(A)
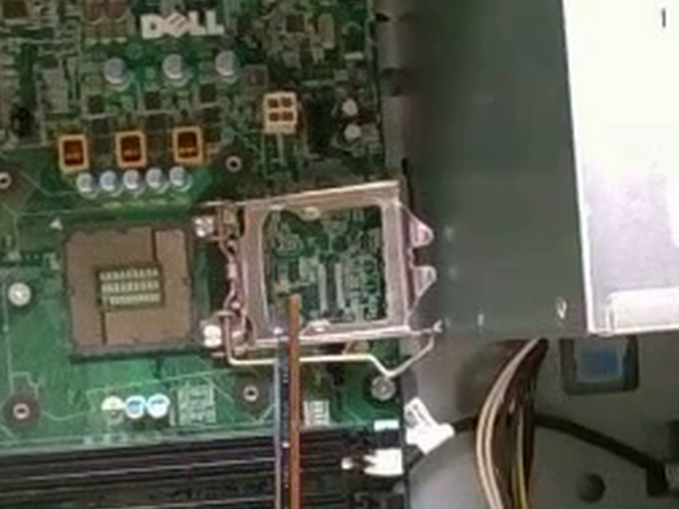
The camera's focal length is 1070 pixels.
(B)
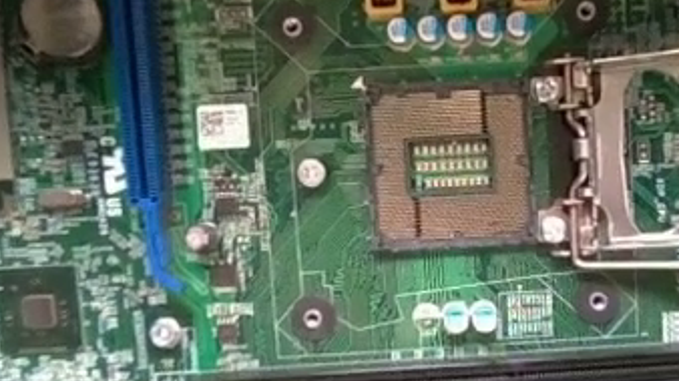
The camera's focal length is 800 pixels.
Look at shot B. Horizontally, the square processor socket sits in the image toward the right.
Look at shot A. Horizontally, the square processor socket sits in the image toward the left.
